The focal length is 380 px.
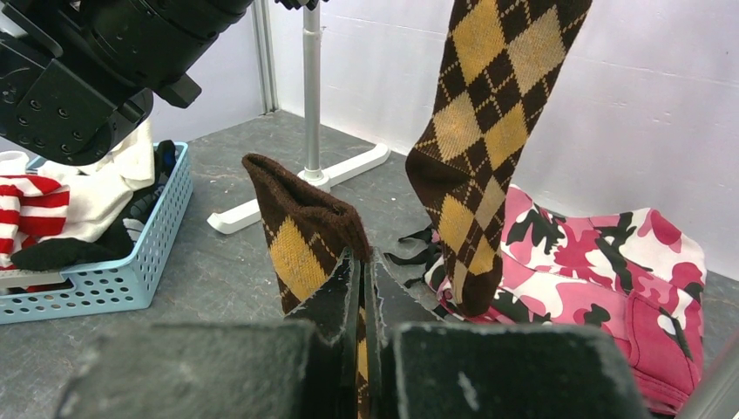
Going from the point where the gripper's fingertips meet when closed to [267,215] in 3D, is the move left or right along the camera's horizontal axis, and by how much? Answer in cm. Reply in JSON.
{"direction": "left", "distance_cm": 4.0}

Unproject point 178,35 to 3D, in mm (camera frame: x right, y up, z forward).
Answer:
(-104, 96, 205)

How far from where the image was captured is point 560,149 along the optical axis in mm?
615

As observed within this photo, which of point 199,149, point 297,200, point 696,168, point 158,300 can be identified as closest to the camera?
point 297,200

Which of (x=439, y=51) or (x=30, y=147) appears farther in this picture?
(x=439, y=51)

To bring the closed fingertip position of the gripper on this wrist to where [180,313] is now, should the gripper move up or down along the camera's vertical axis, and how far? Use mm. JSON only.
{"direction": "down", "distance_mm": 102}

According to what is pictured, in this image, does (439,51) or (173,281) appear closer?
(173,281)

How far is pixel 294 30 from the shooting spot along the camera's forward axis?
2.855 ft

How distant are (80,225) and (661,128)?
29.67 inches

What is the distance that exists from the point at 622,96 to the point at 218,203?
63.4 cm

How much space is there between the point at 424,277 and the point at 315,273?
1.120ft

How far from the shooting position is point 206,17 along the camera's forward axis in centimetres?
20.0

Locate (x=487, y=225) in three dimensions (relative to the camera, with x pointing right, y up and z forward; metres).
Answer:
(0.095, -0.012, 0.298)

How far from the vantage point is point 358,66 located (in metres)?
0.80

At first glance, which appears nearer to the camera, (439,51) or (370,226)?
(370,226)

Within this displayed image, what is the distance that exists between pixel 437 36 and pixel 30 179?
2.036ft

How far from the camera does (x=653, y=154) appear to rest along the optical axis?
0.54 meters

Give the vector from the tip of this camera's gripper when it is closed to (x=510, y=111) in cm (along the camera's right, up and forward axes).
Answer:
(9.5, 8.2, 9.7)

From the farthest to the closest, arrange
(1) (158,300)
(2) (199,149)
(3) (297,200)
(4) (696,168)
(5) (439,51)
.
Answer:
(2) (199,149) → (5) (439,51) → (4) (696,168) → (1) (158,300) → (3) (297,200)

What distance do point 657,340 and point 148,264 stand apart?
21.84 inches

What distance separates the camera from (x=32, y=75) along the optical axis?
203mm

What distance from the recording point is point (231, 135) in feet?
2.74

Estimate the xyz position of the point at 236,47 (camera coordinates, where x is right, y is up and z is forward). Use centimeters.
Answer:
(-31.3, 39.0, 89.6)

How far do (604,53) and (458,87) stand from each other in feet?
1.36

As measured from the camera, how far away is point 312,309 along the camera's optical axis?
0.278ft

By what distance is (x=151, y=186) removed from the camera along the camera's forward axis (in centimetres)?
49.1

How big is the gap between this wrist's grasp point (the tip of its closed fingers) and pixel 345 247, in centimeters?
2.1
